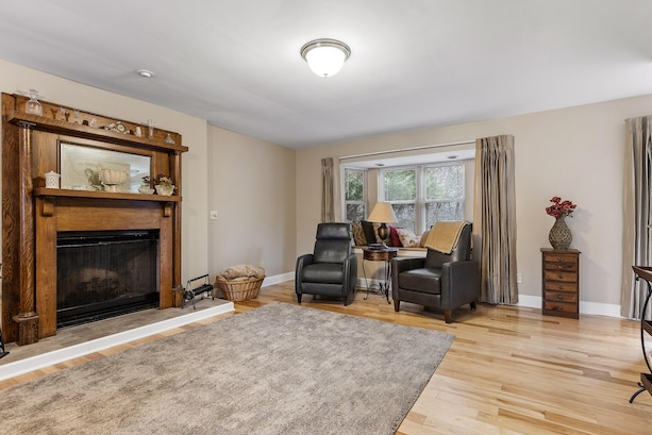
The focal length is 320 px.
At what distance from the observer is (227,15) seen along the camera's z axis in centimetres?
203

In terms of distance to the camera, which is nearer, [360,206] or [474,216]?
[474,216]

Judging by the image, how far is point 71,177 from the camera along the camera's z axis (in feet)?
9.85

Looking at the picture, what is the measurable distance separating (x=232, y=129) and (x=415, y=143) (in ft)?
8.88

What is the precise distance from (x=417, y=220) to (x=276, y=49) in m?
3.79

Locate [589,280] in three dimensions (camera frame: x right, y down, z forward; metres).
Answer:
(3.02, 0.72, 3.60)

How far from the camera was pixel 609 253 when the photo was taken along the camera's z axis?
350 cm

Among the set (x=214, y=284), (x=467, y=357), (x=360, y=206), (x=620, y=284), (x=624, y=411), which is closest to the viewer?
(x=624, y=411)

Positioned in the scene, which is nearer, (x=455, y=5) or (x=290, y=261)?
(x=455, y=5)

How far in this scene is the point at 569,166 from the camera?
12.2ft

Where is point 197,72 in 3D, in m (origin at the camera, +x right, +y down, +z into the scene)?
(-1.14, -1.28, 2.84)

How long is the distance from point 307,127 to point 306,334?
9.28ft

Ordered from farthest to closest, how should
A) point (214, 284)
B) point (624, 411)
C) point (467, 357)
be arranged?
point (214, 284)
point (467, 357)
point (624, 411)

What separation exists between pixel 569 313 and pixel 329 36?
3.71m

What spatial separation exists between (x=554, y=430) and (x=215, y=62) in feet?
10.9

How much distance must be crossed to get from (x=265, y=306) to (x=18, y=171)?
8.81 ft

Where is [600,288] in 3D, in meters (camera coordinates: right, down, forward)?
(3.09, 0.80, 3.55)

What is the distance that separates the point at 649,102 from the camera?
10.9ft

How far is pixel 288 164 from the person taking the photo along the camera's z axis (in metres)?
5.88

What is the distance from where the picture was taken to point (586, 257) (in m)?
3.62

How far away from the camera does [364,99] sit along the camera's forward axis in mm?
3470

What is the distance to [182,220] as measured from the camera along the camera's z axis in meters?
3.98
